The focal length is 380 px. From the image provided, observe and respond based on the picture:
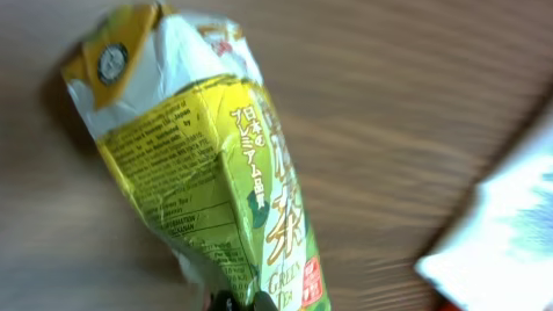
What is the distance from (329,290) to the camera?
205 millimetres

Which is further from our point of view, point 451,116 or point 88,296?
point 451,116

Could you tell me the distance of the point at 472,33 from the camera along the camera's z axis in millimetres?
247

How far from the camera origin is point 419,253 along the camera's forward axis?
0.245 m

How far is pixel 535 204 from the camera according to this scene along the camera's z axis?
9.89 inches

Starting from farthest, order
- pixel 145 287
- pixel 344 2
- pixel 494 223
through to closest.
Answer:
pixel 494 223 → pixel 344 2 → pixel 145 287

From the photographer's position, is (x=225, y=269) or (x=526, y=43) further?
(x=526, y=43)

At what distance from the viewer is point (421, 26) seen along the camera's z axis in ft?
0.725

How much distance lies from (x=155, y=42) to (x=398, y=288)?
211 mm

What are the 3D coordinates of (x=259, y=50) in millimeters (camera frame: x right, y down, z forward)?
(-8, -45, 165)

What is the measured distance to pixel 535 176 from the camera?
0.257 metres

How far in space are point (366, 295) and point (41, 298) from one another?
0.171 meters

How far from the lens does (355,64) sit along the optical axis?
19.7 cm

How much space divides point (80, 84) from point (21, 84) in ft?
0.113

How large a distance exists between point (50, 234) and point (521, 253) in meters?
0.260

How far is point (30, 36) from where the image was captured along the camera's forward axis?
117mm

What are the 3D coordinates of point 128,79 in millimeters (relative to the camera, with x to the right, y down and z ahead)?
(-37, -19, 92)

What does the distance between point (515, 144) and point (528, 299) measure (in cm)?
10.8

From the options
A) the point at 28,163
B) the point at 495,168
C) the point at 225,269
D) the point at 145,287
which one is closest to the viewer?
the point at 225,269

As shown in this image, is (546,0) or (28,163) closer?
(28,163)

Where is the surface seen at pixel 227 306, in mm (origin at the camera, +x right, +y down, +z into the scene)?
(-11, 33, 80)

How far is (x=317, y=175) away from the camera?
0.191 metres

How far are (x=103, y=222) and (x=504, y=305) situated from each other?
0.762 ft
